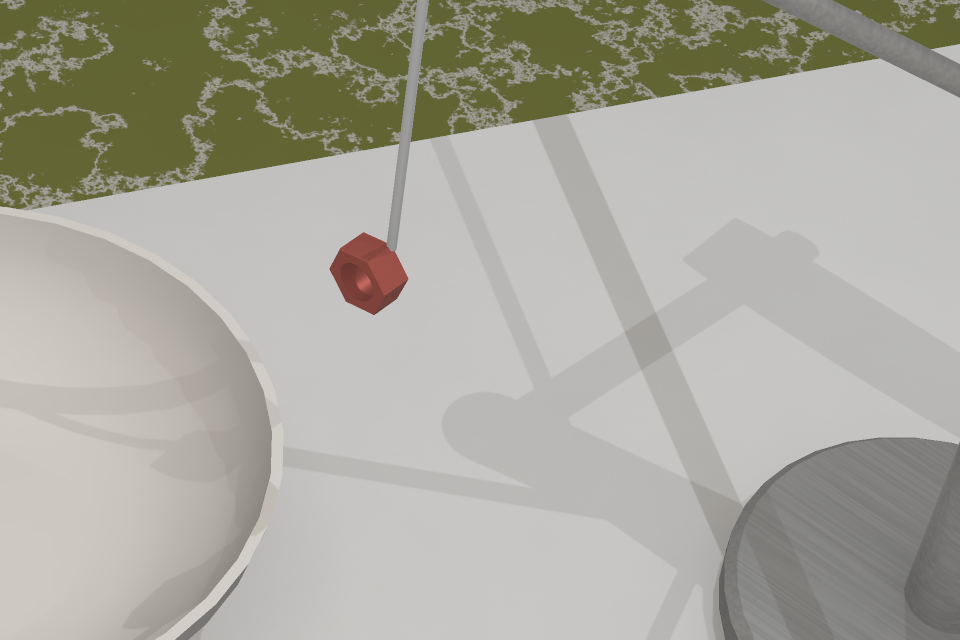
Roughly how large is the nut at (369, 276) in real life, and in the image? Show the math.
Real size ≈ 1.7 cm
Edges: (347, 243), (388, 303)
Size in pixels = √((388 - 347)² + (303 - 243)²) = 73 px
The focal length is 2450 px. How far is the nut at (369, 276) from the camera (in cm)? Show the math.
Depth = focal length × real size / size in pixels = 2450 × 1.7 / 73 = 57.1 cm
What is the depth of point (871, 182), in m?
0.81
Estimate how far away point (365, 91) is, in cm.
179.0
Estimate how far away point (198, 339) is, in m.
0.67
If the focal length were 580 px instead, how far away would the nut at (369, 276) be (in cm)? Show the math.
Depth = focal length × real size / size in pixels = 580 × 1.7 / 73 = 13.5 cm
